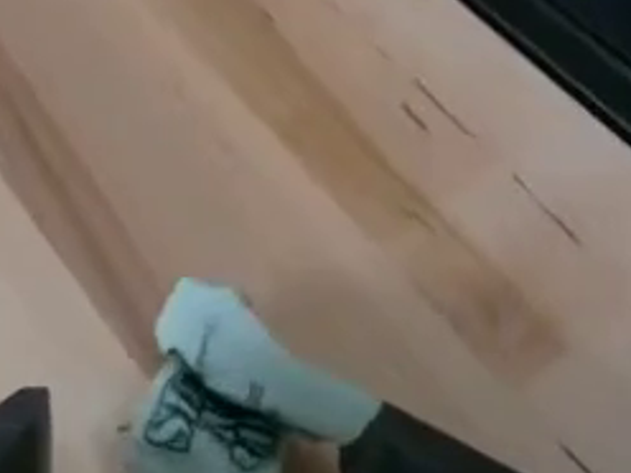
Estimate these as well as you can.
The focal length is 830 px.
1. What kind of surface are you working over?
A light wooden surface
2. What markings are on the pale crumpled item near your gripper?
It has dark, swirly printed lines on it.
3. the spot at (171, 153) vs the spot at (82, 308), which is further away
The spot at (171, 153), it's more distant.
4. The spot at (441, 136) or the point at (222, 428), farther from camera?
That would be the spot at (441, 136).
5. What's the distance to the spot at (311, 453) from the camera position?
The camera is 5.0 inches from the spot at (311, 453).
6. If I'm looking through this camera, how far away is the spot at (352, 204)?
Maybe 6.1 inches.
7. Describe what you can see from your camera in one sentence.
A crumpled pale packet or wrapper with dark printing lies against dark gripper parts at the bottom of the view, over a light wooden surface with a black object in the top right corner.
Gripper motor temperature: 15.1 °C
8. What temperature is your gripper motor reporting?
15.1 °C
